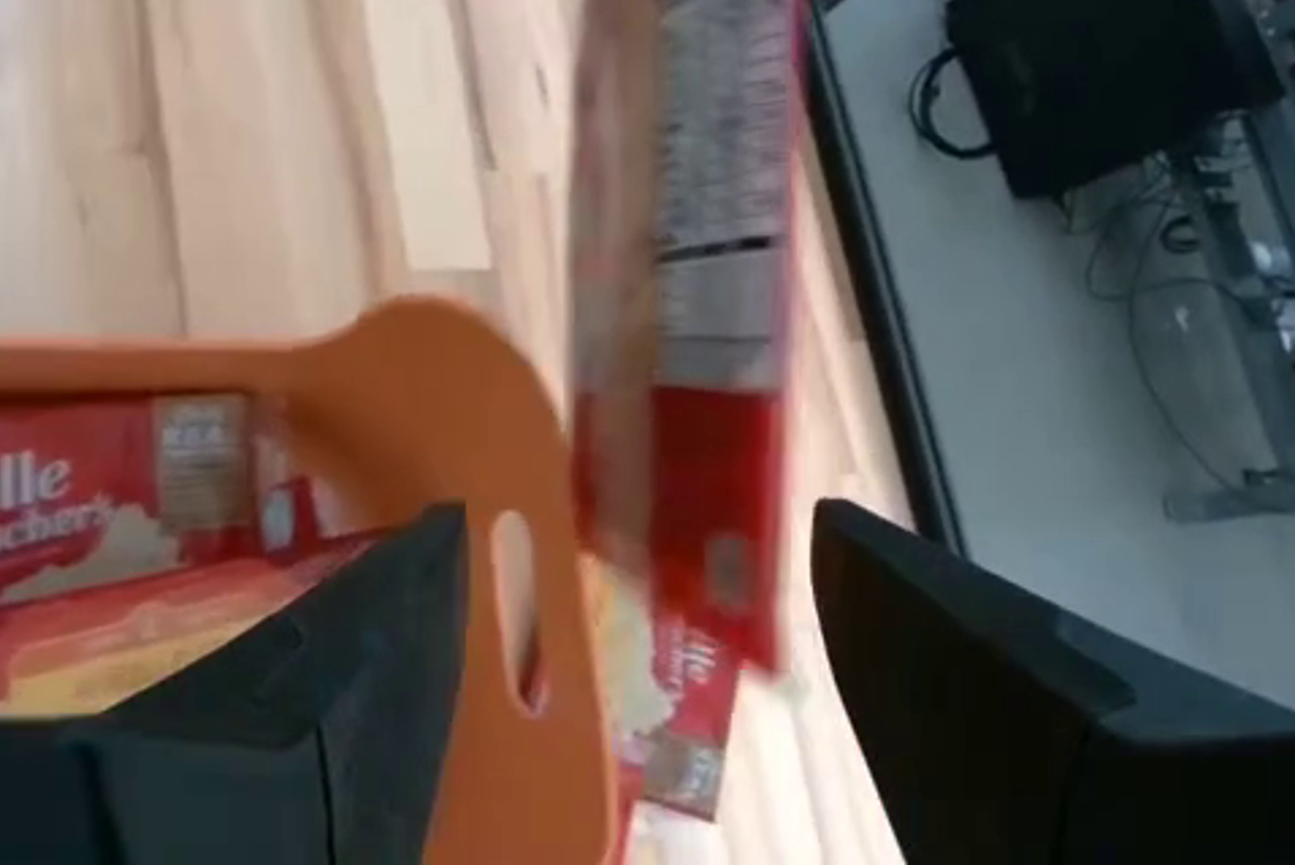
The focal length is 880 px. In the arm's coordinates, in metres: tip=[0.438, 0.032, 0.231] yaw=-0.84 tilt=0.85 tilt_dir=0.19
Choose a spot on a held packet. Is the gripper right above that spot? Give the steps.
Held packet: pixel (686, 296)
Where the gripper would land: (247, 632)
Gap right in the picture ~ 0.039 m
Gap up in the picture ~ 0.057 m
Picture right, in the arm's axes = (cos(yaw), sin(yaw)) = (cos(-0.84), sin(-0.84)) = (0.667, -0.745)
Picture up, in the arm's axes = (-sin(yaw), cos(yaw)) = (0.745, 0.667)
Move = gap right * picture right + gap up * picture up = 0.039 * (0.667, -0.745) + 0.057 * (0.745, 0.667) = (0.068, 0.009) m
Goal = tip + move = (0.438, 0.032) + (0.068, 0.009) = (0.506, 0.041) m
Length of the move = sqrt(0.068**2 + 0.009**2) = 0.069 m
Lined up (within 0.02 m)? 0.069 >= 0.02, so no
